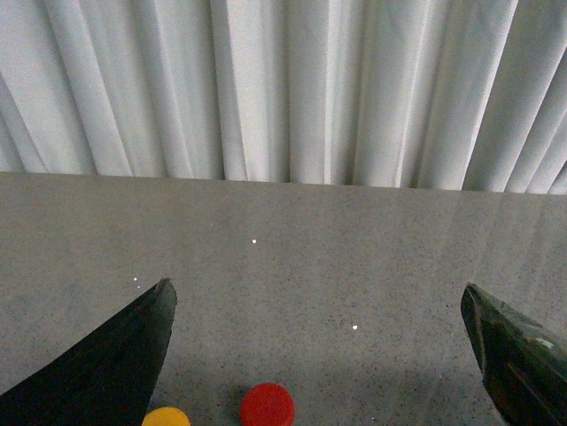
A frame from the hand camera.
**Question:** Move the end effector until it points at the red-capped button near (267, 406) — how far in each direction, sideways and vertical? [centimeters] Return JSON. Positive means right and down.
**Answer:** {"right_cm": -1.9, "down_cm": 16.9}

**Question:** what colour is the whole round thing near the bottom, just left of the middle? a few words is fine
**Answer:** bright red

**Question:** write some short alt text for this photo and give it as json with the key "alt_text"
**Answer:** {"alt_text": "a grey tabletop in front of a pale curtain, with a red and a yellow-orange round object at the bottom and dark gripper fingers on both sides"}

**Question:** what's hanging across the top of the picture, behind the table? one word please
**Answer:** curtain

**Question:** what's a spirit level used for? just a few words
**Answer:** checking if a surface is level

